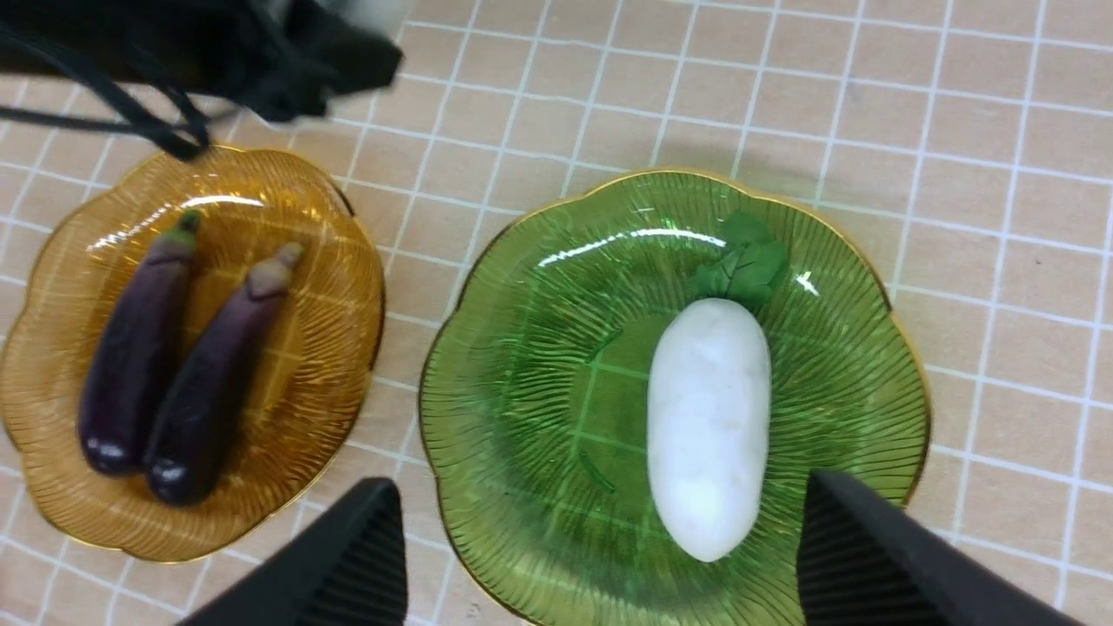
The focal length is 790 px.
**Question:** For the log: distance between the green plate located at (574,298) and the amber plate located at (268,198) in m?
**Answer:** 0.212

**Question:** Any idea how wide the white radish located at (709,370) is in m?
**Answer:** 0.057

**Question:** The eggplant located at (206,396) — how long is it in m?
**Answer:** 0.147

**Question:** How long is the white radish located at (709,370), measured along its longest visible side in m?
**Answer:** 0.129

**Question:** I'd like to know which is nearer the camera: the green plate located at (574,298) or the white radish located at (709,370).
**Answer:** white radish

